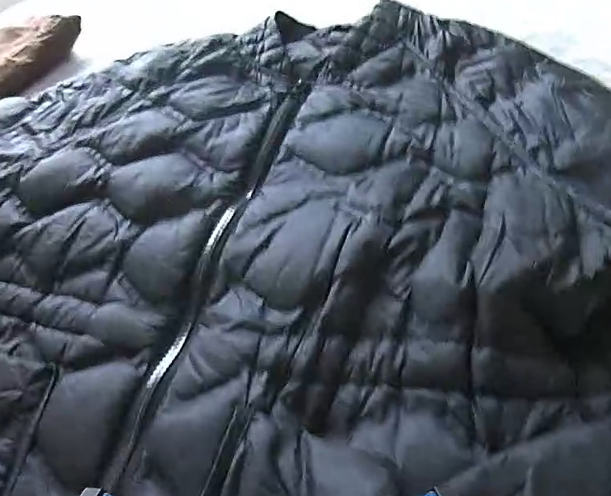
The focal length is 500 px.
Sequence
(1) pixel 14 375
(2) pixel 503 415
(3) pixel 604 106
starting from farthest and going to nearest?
(3) pixel 604 106
(1) pixel 14 375
(2) pixel 503 415

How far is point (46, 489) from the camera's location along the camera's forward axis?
0.682ft

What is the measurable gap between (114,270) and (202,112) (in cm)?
17.1

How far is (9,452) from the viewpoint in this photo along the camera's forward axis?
0.221m

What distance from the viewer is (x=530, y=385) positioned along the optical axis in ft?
0.677

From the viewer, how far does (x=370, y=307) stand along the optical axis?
25.5cm

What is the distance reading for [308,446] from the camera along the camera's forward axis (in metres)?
0.209

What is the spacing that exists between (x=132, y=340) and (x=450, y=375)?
0.174 m

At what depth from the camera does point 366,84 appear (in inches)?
15.25

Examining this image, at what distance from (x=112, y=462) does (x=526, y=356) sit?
210 millimetres

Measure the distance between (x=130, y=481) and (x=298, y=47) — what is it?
415mm

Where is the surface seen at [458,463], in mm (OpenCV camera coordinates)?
(67, 88, 189)

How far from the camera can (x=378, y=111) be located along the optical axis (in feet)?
1.193

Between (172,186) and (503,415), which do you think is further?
(172,186)

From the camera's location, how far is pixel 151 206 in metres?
0.338

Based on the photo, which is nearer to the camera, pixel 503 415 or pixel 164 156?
pixel 503 415

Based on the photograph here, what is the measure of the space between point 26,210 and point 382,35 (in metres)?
0.347

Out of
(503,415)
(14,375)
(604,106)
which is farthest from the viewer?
(604,106)

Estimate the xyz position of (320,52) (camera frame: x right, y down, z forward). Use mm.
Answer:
(17, -186, 444)

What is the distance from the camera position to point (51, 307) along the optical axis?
0.942 ft

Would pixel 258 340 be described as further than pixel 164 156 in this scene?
No

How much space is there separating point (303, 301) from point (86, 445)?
0.458ft

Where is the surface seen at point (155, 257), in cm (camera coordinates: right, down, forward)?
(-9.5, 0.4, 30.7)
